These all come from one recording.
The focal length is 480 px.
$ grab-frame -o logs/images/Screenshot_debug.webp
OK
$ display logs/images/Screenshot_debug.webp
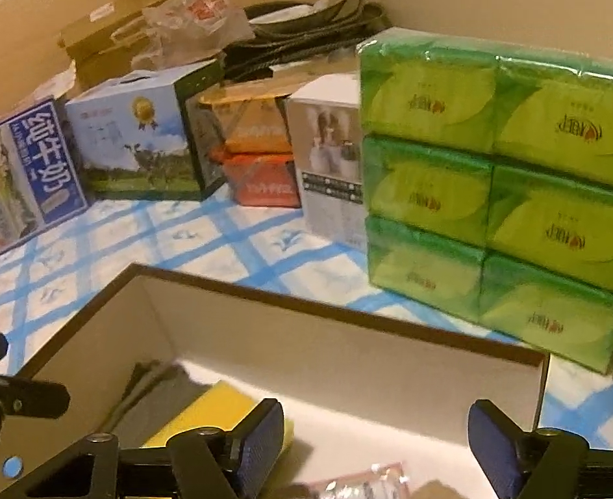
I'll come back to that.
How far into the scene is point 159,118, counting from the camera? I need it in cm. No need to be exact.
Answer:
71 cm.
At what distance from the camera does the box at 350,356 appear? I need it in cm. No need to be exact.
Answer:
33 cm.
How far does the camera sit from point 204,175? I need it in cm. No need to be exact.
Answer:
77 cm.
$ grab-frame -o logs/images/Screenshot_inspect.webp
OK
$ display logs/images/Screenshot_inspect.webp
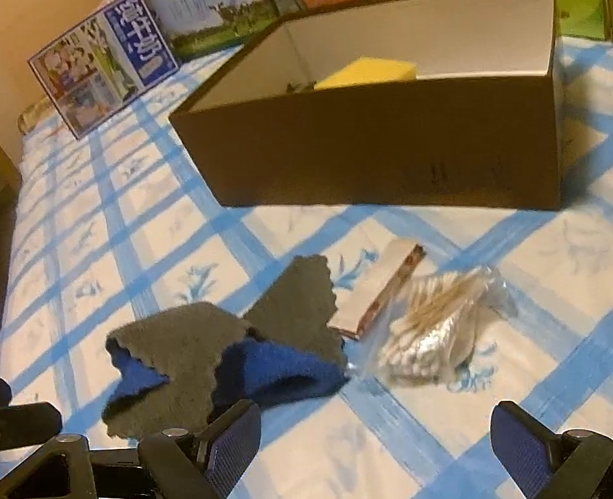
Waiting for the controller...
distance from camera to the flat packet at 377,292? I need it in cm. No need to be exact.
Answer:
34 cm.
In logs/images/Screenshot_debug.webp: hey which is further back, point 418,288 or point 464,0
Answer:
Point 464,0.
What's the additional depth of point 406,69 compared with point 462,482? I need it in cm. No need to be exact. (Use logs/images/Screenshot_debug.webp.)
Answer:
8 cm.
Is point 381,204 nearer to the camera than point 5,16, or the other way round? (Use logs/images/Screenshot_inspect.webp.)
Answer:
Point 381,204.
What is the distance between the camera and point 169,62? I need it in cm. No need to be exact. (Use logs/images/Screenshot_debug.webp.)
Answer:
113 cm.
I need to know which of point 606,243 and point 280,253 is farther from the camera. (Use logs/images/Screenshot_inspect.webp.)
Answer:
Point 280,253.
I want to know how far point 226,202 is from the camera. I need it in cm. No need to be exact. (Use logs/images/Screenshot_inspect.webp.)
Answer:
51 cm.
